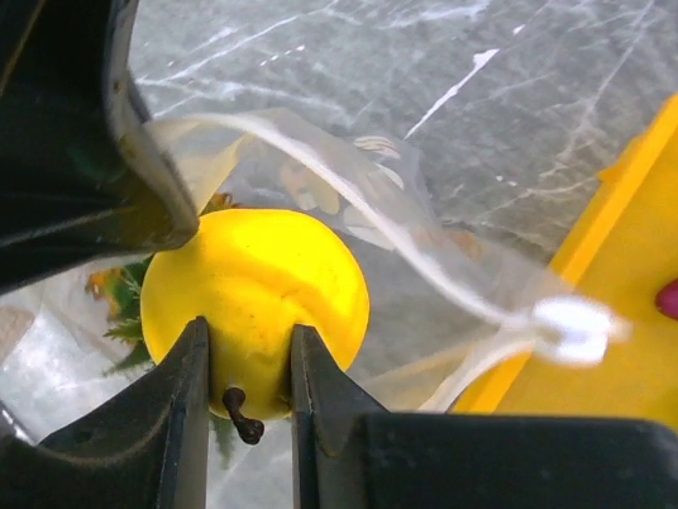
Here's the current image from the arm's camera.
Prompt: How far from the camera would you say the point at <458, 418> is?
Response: Around 3.5 cm

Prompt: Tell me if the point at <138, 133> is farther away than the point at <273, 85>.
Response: No

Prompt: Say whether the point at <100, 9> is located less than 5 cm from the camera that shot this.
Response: No

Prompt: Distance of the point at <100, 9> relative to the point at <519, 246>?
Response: Around 37.4 cm

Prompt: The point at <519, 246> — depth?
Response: Around 41.2 cm

